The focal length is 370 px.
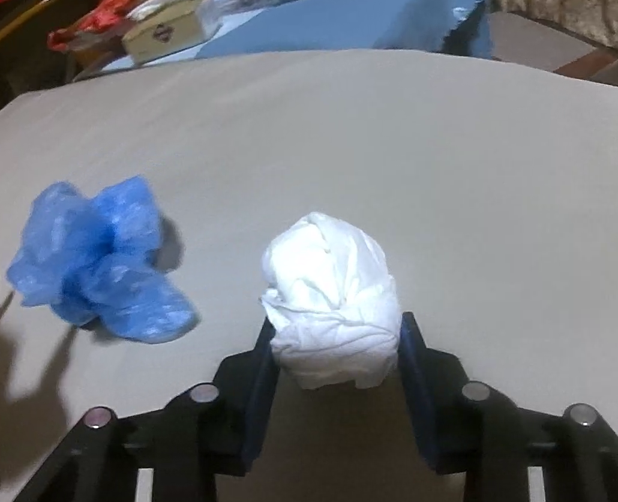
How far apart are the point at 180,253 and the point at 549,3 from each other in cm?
211.0

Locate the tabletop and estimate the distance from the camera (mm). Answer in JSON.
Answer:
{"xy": [398, 155], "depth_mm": 195}

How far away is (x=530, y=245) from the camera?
0.14 meters

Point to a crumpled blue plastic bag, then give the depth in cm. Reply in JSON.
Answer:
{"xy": [98, 252], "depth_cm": 14.6}

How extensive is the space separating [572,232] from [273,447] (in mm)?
159

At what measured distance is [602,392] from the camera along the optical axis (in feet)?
0.32

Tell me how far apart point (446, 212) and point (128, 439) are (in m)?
0.16

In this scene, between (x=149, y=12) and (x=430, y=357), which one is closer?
(x=430, y=357)

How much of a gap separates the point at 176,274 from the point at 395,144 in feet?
0.46

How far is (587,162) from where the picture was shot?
0.16 meters

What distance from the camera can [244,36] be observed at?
38.6cm

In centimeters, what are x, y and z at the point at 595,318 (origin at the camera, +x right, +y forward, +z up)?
(11.5, 11.5, -3.0)

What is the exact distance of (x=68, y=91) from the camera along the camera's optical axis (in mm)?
484

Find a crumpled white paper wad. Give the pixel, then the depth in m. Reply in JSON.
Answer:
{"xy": [330, 293], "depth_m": 0.101}

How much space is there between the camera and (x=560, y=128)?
0.597 feet

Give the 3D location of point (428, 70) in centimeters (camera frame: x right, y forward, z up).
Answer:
(8.9, 24.5, 13.7)

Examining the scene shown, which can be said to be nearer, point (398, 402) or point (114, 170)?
point (398, 402)

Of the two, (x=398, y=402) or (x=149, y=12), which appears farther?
(x=149, y=12)

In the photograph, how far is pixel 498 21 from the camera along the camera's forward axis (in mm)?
1427

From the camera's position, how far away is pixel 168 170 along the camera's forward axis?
23.9cm
